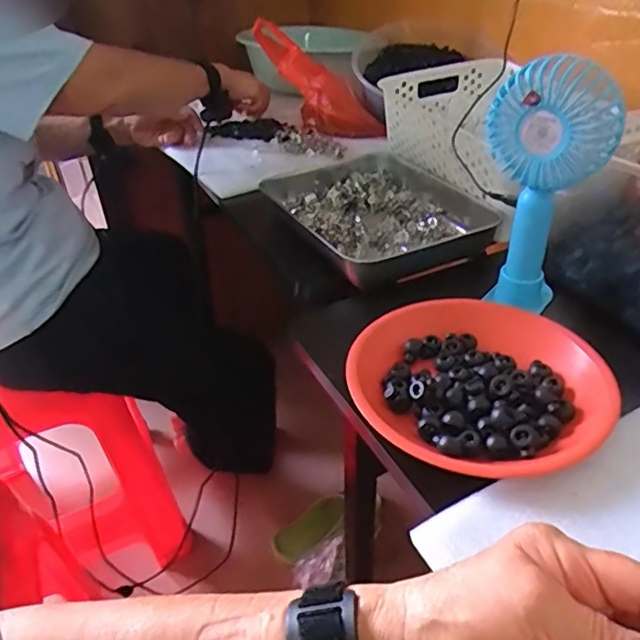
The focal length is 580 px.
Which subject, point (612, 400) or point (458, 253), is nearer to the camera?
point (612, 400)

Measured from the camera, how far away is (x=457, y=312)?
1.644 ft

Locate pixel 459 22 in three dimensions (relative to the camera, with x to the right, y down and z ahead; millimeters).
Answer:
(237, -508, 987)

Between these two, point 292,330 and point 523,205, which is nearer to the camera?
point 523,205

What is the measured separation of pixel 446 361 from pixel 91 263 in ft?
2.10

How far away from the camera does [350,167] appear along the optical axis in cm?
77.6

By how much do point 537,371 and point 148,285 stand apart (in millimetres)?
657

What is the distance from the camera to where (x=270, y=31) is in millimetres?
1026

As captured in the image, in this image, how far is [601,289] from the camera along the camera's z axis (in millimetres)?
537

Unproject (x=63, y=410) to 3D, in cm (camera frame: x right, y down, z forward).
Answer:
(-40.6, 14.3, 91.8)

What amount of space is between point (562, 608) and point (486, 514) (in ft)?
0.35

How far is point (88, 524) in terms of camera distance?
102.4 cm

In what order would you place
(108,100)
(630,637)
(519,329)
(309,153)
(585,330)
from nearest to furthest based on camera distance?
(630,637) → (519,329) → (585,330) → (108,100) → (309,153)

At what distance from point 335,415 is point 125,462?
461 mm

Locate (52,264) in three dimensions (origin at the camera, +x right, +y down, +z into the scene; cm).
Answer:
(-38.4, -8.0, 83.2)

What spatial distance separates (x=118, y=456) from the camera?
3.349ft

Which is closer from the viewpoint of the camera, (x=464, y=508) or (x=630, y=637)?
(x=630, y=637)

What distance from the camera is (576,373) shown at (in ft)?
1.48

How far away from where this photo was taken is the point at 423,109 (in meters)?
0.82

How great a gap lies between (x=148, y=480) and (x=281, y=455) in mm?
320

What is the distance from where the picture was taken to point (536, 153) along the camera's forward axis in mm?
454

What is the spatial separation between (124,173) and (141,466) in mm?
534

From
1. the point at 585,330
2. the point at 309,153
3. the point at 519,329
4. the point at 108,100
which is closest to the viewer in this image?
the point at 519,329
